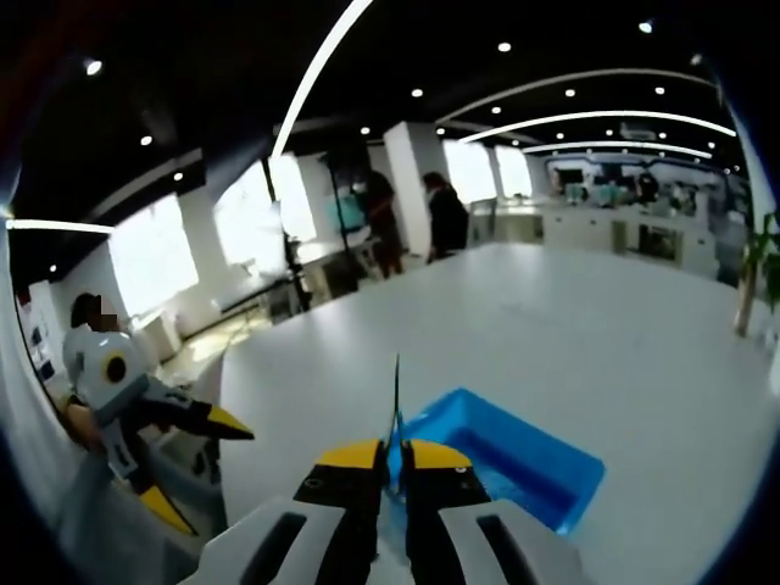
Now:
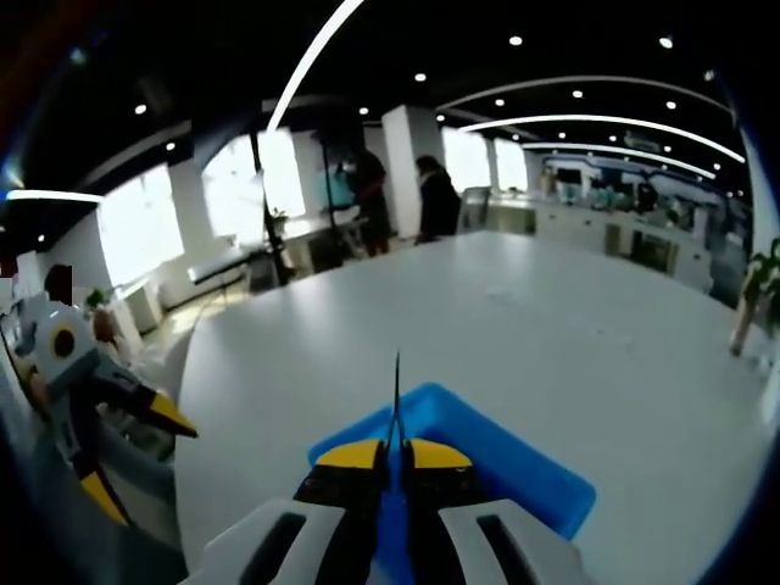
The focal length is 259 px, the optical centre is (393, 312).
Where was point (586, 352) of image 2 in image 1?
[596, 350]
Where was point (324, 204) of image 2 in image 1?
[336, 226]
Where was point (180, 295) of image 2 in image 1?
[198, 323]
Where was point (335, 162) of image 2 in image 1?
[343, 184]
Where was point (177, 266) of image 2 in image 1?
[193, 295]
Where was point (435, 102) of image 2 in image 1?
[434, 116]
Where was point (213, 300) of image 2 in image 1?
[231, 326]
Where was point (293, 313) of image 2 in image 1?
[317, 335]
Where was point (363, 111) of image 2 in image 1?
[365, 131]
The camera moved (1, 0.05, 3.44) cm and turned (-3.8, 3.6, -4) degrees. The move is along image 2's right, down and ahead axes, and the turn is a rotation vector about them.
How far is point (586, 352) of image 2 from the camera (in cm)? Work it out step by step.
In image 1: (596, 350)
Lens distortion: too large to triangulate
Estimated depth ≈ 29.0 cm
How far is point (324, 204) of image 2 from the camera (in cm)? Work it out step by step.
In image 1: (336, 226)
Lens distortion: too large to triangulate
Estimated depth ≈ 184.8 cm
